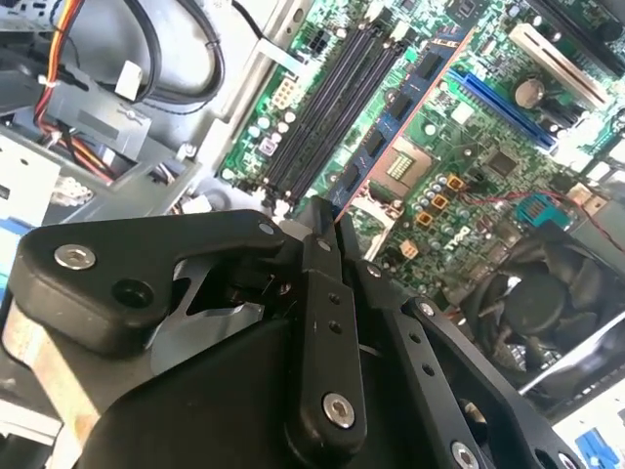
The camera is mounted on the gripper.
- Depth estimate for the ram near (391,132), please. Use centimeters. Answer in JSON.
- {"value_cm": 14.3}
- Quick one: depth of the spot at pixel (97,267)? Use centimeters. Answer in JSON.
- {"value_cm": 6.9}
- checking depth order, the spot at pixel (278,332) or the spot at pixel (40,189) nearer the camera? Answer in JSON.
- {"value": "spot at pixel (278,332)"}
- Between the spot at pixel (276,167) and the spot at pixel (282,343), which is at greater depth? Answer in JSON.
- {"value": "spot at pixel (276,167)"}
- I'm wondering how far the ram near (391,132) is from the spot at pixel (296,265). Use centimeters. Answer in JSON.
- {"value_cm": 6.8}
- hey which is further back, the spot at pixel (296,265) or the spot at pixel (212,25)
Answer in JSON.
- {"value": "spot at pixel (212,25)"}
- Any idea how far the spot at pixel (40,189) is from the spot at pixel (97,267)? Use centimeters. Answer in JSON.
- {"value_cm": 12.0}
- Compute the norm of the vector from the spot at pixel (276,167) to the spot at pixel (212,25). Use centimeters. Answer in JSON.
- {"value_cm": 10.9}
